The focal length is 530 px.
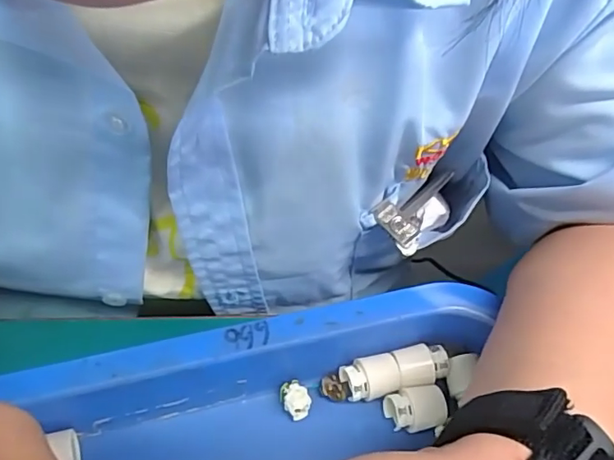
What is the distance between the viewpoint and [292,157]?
0.720 ft

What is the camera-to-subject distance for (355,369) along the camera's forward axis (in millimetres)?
268

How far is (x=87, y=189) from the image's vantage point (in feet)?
0.73

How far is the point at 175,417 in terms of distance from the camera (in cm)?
26.7

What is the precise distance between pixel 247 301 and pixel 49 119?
0.446ft

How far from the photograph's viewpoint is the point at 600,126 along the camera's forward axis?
230 mm

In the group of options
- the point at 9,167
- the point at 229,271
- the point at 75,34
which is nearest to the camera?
the point at 75,34

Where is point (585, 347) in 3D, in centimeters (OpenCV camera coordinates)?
(9.9, 4.2, 18.8)

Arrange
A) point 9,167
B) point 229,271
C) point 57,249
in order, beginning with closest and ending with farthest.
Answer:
point 9,167 → point 57,249 → point 229,271

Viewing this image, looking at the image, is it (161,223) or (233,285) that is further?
(233,285)

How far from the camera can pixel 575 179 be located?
24.7 centimetres

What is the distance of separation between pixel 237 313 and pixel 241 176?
10.7 centimetres

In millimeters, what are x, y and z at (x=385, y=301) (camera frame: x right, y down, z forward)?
(40, 36, 270)

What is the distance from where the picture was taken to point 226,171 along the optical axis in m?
0.22

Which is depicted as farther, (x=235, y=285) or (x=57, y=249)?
(x=235, y=285)

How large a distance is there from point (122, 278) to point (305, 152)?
0.11 meters

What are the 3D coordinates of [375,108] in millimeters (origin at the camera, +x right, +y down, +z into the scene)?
(28, -50, 218)

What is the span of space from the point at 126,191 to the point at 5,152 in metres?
0.05

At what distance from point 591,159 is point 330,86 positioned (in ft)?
0.41

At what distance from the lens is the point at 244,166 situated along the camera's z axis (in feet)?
0.73

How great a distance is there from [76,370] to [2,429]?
0.09 meters

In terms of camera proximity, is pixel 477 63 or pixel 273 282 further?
pixel 273 282

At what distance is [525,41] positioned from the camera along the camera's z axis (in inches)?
8.08
